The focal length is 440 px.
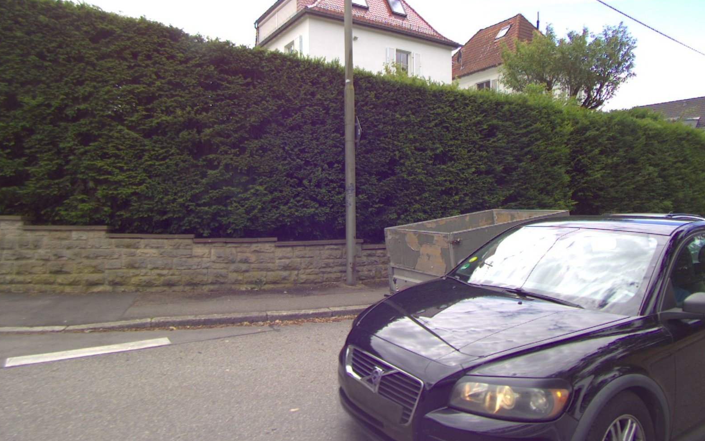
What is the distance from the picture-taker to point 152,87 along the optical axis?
6392mm

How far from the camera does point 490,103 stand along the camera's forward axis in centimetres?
960

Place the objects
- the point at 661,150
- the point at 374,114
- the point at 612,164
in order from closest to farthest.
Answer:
the point at 374,114
the point at 612,164
the point at 661,150

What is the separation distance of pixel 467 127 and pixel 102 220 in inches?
276

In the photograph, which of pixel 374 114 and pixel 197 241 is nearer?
pixel 197 241

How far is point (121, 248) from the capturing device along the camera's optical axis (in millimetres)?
6616

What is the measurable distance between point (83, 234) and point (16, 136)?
2084mm

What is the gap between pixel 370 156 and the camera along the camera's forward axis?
812 centimetres

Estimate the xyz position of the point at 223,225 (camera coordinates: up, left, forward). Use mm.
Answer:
(-85, 2172, 7312)

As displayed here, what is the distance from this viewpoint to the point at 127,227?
6.95 meters

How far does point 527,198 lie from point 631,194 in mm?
4962

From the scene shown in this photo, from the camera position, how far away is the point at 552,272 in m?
4.22

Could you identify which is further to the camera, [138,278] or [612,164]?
[612,164]

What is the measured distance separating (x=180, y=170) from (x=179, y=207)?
56 centimetres

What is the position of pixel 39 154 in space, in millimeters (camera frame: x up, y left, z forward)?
(928, 4587, 6212)

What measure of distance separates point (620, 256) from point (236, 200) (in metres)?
5.27

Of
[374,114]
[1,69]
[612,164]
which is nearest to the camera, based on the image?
[1,69]

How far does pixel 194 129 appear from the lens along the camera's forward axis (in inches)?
314

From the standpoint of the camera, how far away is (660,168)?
47.5 ft

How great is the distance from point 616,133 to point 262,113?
10.6 m

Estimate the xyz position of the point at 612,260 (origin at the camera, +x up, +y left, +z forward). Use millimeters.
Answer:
(-388, -2619, 4651)

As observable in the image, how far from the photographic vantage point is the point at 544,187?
420 inches
